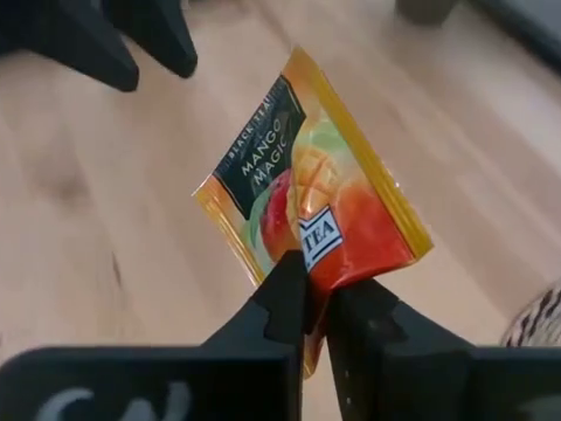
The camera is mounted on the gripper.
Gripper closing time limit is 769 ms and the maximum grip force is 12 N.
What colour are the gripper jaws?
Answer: The gripper jaws are black.
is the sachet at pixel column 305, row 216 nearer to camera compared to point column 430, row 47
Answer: Yes
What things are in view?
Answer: A tea sachet held by black gripper jaws, a wooden surface, a black and white patterned item at the right edge, and some dark objects along the top.
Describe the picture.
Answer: A black gripper holds a colourful mango black tea sachet above a light wooden surface, with dark blurred objects at the top.
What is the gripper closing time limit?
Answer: The gripper closing time limit is 769 ms.
